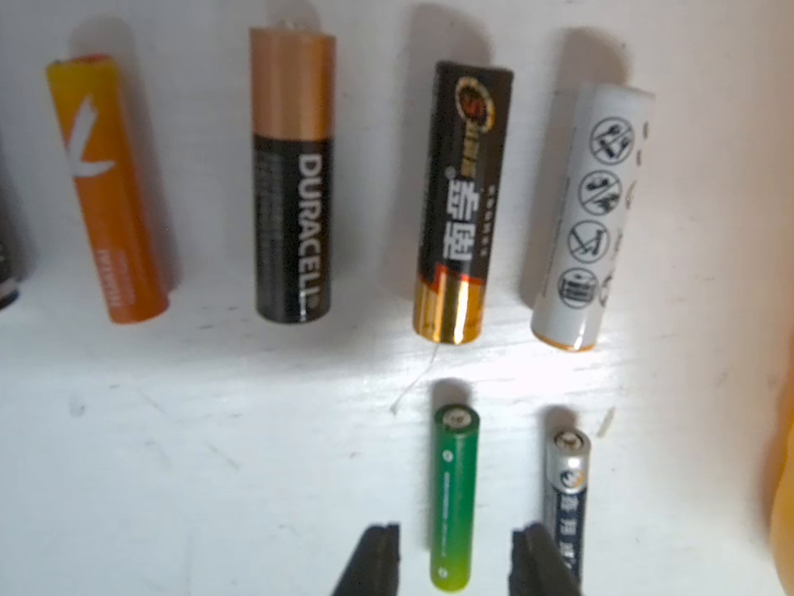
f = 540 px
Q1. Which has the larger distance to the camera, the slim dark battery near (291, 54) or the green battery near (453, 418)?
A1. green battery

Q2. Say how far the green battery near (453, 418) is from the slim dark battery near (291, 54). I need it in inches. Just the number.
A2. 3.0

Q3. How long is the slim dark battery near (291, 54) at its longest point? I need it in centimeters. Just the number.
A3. 4.7

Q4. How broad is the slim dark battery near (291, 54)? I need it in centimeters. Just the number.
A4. 1.3

